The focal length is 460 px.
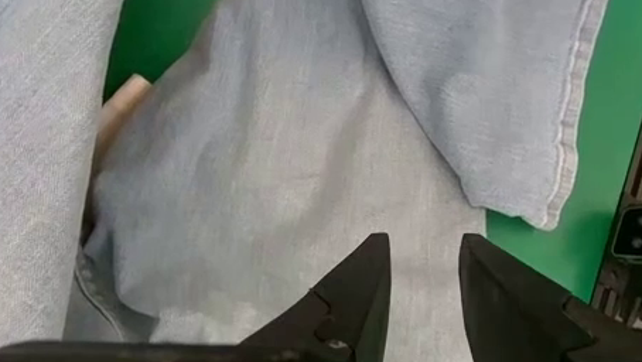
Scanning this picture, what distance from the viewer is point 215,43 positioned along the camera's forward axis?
303 mm

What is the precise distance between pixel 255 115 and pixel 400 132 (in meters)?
0.102

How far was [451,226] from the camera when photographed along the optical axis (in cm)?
31.5

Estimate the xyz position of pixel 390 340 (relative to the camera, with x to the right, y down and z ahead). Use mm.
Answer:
(45, 102, 292)

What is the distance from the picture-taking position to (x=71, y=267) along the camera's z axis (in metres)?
0.187

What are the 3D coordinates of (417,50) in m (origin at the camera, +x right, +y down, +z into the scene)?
(0.069, -0.093, 0.319)

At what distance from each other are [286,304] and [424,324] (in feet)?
0.306

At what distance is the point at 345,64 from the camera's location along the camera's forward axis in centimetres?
32.4

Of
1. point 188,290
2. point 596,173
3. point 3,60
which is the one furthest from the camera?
point 596,173

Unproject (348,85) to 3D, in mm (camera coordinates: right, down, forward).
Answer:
(20, -68, 323)

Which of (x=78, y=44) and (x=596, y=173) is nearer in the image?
(x=78, y=44)

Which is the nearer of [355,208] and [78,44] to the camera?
[78,44]

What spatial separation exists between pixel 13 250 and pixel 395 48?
245mm

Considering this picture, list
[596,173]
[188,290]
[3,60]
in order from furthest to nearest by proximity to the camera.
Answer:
[596,173] > [188,290] > [3,60]

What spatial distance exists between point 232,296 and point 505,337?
0.685ft

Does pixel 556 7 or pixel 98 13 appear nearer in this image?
pixel 98 13

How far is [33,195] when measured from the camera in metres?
0.179

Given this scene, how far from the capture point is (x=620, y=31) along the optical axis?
15.16 inches

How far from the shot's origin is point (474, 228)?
12.57 inches

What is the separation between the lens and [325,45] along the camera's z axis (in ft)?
1.057

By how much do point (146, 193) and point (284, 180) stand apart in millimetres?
81

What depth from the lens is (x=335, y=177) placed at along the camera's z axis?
12.15 inches

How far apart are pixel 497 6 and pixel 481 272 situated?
0.990ft
